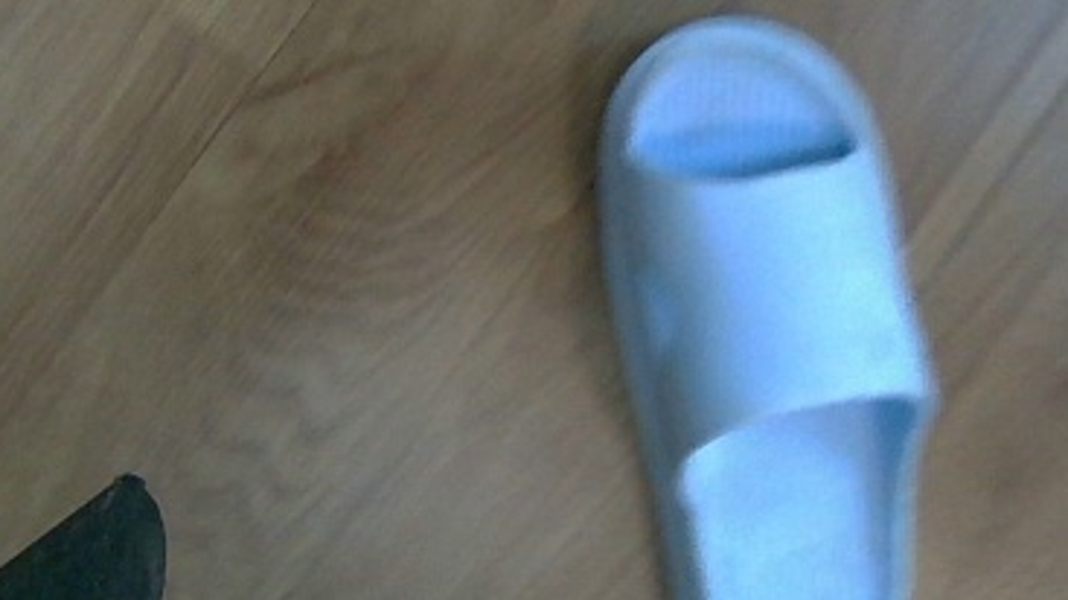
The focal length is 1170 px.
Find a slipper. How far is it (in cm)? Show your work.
Location: (775, 359)
Edges: (633, 397), (921, 338)
Size in pixels = sqrt((921 - 633)**2 + (397 - 338)**2) = 294 px
Physical size ~ 9.0 cm
Depth = focal length * physical size / size in pixels = 1170 * 9.0 / 294 = 35.8 cm
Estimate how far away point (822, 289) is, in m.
0.341
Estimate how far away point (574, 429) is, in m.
0.387
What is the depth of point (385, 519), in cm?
37.7
